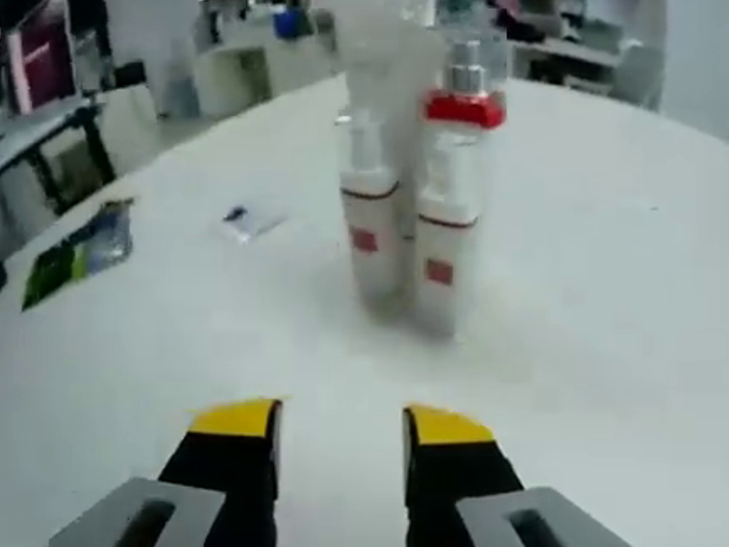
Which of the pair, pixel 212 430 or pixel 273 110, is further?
pixel 273 110

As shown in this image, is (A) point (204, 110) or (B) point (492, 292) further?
(A) point (204, 110)

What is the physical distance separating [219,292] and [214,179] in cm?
21.5

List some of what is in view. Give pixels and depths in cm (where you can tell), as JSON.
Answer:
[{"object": "white table", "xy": [655, 325]}, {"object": "pale tube", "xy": [384, 37], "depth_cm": 15.0}, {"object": "red-capped bottle", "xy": [446, 211], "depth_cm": 15.4}, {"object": "shorter bottle", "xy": [371, 211], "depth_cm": 18.4}]

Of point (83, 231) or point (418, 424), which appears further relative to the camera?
point (83, 231)

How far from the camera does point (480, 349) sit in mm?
201

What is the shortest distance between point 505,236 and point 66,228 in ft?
1.723

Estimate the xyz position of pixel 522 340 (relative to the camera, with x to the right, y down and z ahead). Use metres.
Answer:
(0.097, 0.042, 0.201)

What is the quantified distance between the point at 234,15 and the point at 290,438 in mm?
5188

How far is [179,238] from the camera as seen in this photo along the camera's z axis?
311 millimetres

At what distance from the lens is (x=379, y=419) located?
17.3 centimetres

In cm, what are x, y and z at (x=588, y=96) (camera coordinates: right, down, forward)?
(54.3, -40.1, 65.0)

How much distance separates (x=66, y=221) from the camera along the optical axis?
37.3 centimetres

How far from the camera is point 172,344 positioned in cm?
21.5

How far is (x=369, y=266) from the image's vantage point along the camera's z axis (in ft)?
0.687

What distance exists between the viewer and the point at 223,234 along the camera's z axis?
12.22 inches

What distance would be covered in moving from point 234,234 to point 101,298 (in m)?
0.139

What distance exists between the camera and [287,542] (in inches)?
4.93
